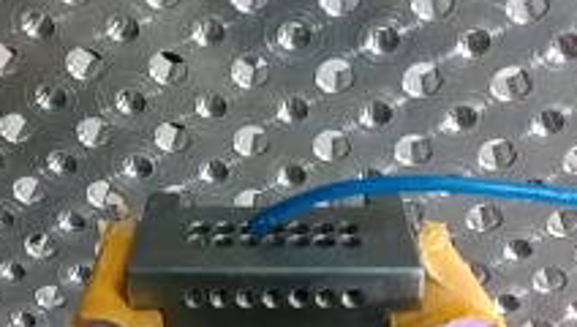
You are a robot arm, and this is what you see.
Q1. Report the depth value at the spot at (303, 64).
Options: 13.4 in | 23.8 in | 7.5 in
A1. 7.5 in

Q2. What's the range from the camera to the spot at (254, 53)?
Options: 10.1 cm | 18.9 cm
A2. 18.9 cm

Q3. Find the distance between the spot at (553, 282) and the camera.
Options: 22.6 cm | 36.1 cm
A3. 22.6 cm

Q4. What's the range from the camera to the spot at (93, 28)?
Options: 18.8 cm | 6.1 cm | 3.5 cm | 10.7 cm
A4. 18.8 cm

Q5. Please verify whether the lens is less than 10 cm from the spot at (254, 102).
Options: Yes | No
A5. No

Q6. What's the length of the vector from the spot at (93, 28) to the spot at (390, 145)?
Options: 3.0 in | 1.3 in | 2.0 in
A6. 3.0 in

